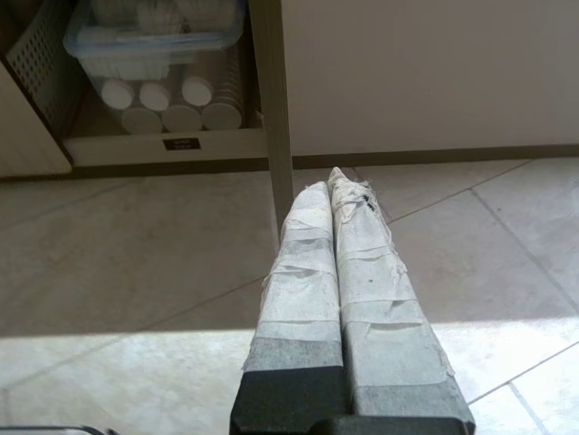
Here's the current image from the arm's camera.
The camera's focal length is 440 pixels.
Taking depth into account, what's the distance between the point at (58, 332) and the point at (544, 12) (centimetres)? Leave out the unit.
94.2
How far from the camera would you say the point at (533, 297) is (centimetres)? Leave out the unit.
77.1
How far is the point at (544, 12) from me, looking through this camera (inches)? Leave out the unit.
26.1
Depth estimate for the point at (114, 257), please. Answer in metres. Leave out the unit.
0.853
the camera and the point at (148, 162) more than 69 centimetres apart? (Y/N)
Y
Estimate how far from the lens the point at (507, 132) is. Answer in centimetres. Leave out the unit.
87.3
